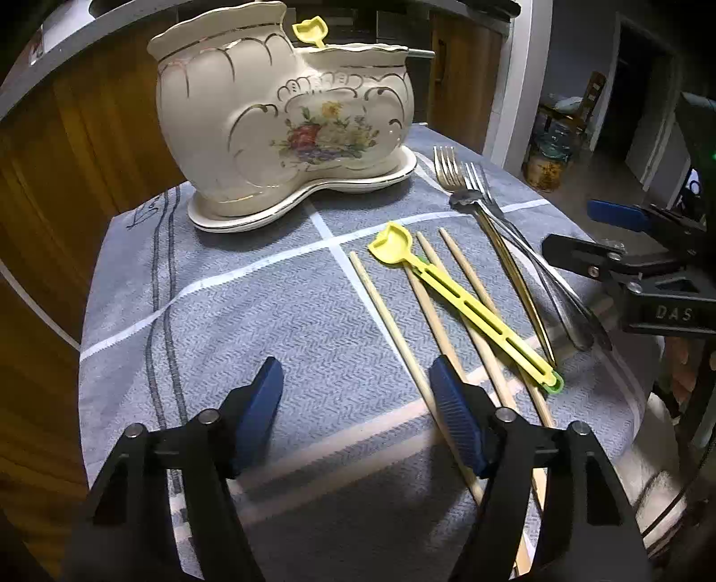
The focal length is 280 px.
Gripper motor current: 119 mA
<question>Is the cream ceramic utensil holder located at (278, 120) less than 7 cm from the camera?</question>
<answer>no</answer>
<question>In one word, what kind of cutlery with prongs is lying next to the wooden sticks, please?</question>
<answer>Fork</answer>
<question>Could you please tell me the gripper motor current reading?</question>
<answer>119 mA</answer>
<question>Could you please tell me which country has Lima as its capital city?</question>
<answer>Peru</answer>
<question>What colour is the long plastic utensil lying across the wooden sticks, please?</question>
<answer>It is yellow.</answer>
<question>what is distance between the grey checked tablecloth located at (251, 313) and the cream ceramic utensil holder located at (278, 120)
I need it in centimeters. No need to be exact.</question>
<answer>11</answer>
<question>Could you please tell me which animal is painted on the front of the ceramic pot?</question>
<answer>The pot is actually decorated with flowers, not an animal.</answer>
